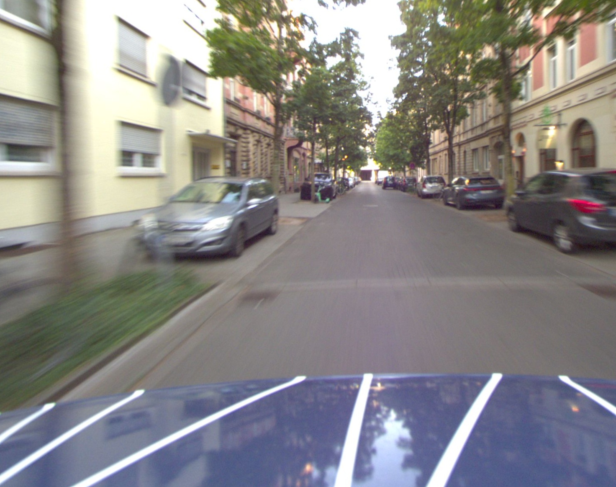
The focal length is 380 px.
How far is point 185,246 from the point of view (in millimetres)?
6692

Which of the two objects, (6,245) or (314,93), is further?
(314,93)

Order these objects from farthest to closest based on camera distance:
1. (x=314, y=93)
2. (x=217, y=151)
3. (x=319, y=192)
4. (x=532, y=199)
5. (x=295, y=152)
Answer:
1. (x=295, y=152)
2. (x=319, y=192)
3. (x=217, y=151)
4. (x=314, y=93)
5. (x=532, y=199)

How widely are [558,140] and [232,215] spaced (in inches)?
576

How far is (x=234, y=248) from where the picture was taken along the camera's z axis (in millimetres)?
7182

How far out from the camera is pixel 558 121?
569 inches

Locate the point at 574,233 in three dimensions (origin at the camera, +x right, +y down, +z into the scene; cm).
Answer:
(466, -14, 608)

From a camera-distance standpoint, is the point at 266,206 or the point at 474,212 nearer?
the point at 266,206

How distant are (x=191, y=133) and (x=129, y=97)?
3.62 m

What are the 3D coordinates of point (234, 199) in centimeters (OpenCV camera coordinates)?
(-176, -113, 981)

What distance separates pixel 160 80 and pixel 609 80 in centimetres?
1395

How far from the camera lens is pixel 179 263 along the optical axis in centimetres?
673

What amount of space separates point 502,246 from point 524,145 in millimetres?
13327

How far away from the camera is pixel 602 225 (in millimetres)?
5748

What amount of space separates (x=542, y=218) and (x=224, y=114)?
14.4 m

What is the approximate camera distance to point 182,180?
46.7 feet

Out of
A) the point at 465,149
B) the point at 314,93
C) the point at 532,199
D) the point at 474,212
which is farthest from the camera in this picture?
the point at 465,149

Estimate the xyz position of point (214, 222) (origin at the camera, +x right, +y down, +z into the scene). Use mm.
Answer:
(-1595, -419, 7110)

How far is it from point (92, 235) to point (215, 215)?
4395mm

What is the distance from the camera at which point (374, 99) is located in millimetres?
34248

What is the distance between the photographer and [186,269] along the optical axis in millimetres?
7285

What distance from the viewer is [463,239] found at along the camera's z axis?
29.3 feet
